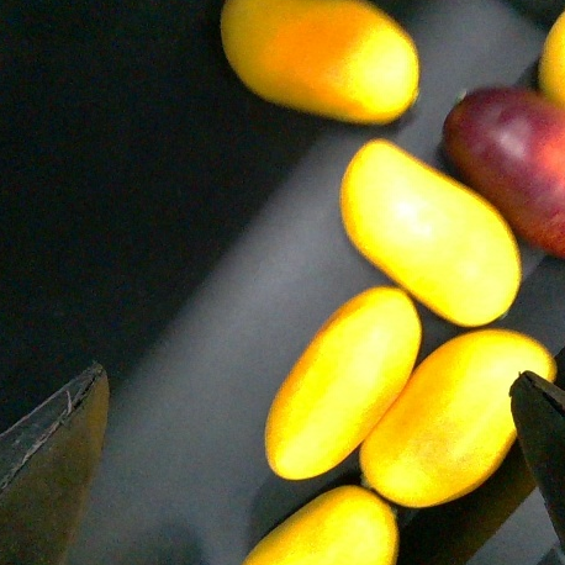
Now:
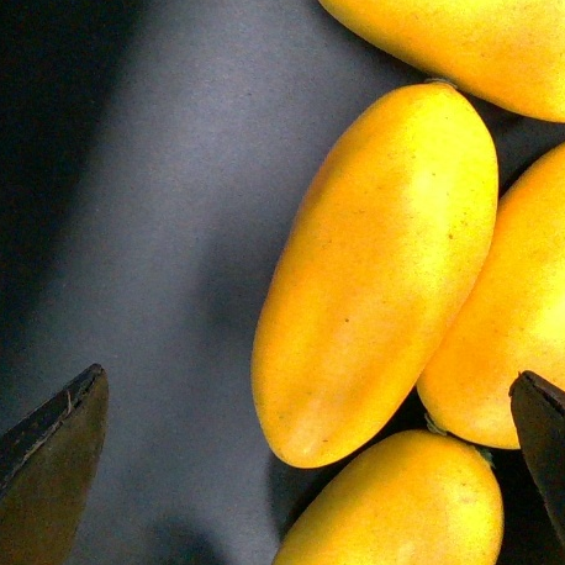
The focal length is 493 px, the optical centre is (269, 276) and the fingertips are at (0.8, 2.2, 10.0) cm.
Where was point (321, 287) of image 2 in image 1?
[315, 375]
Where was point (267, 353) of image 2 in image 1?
[280, 407]
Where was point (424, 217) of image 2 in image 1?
[373, 352]
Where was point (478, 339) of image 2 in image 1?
[395, 427]
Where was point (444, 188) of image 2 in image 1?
[386, 340]
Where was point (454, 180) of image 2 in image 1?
[392, 337]
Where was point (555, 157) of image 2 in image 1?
[451, 342]
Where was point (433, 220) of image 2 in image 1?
[377, 354]
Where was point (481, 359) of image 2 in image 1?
[396, 440]
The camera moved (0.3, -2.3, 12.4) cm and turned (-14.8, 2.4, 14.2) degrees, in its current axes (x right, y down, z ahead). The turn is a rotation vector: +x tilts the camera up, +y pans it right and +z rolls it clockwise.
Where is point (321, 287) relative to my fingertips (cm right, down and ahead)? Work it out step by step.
In image 1: (315, 375)
Lens distortion: small
Without the rotation = (315, 375) rotated by (14.8, -2.4, -14.2) degrees = (301, 236)
Disparity in y = 236 - 287 = -51 px
Pixels from centre = 236 - 276 = -40 px
Depth = (focal length · move down - pixels from centre · move ahead) / disparity = (493 · (-2.3) - (-40) · 12.4) / (-51) = (-1133.9 - (-496)) / (-51) = -637.9 / (-51) = 12.5 cm
Right of the camera = (x - centre x) · depth / focal length = (321 - 269) · 12.5 / 493 = 1.3 cm
Down from the camera = (y - centre y) · depth / focal length = (287 - 276) · 12.5 / 493 = 0.3 cm
Offset = (right, down, depth) - fingertips = (1.3, 0.3, 12.5) - (0.8, 2.2, 10.0) = (0.5, -1.9, 2.5) cm
Between the fingers? no
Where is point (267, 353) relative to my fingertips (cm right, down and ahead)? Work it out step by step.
In image 1: (280, 407)
Lens distortion: small
Without the rotation = (280, 407) rotated by (14.8, -2.4, -14.2) degrees = (275, 274)
Disparity in y = 274 - 353 = -79 px
Pixels from centre = 274 - 276 = -2 px
Depth = (focal length · move down - pixels from centre · move ahead) / disparity = (493 · (-2.3) - (-2) · 12.4) / (-79) = (-1133.9 - (-24.8)) / (-79) = -1109.1 / (-79) = 14.0 cm
Right of the camera = (x - centre x) · depth / focal length = (267 - 269) · 14.0 / 493 = -0.1 cm
Down from the camera = (y - centre y) · depth / focal length = (353 - 276) · 14.0 / 493 = 2.2 cm
Offset = (right, down, depth) - fingertips = (-0.1, 2.2, 14.0) - (0.8, 2.2, 10.0) = (-0.9, 0.0, 4.0) cm
Between the fingers? no
